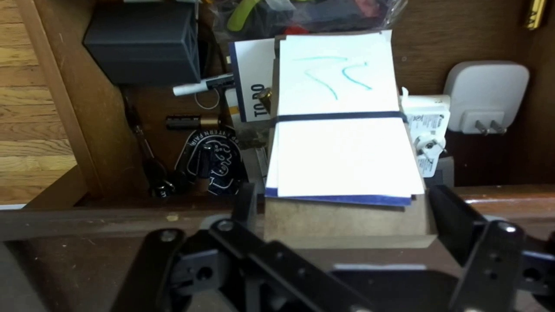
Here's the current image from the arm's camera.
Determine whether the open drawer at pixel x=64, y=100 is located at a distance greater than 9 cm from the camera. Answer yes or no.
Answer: Yes
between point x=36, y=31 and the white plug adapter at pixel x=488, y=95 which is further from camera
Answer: The white plug adapter at pixel x=488, y=95
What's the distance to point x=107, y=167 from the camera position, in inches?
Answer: Roughly 10.1 in
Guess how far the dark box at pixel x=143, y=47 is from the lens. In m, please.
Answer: Roughly 0.233 m
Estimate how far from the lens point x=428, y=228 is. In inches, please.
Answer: Roughly 5.7 in
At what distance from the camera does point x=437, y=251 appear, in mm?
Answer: Roughly 223 mm
